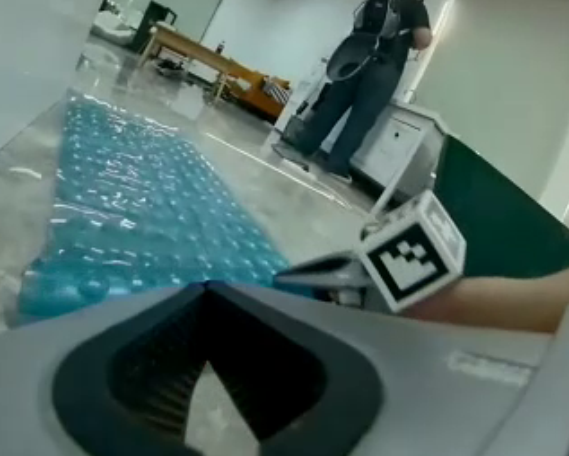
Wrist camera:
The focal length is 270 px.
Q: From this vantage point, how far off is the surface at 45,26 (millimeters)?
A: 212mm
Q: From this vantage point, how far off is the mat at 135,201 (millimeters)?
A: 381mm
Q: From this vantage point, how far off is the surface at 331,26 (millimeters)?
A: 3570mm
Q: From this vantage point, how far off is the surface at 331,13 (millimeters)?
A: 3566mm
